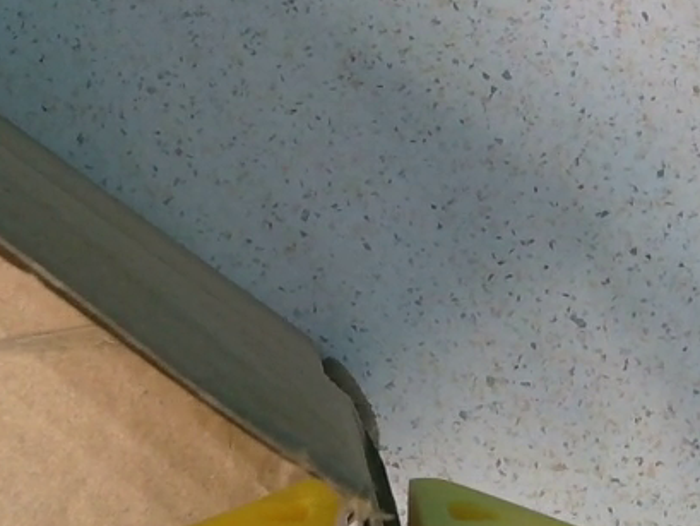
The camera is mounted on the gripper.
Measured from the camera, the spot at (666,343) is 273mm away.
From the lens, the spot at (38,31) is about 283mm away.
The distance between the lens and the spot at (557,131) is 284mm.
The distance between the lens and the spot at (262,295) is 272mm.
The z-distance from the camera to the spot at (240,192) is 277mm.
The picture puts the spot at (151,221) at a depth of 274mm.
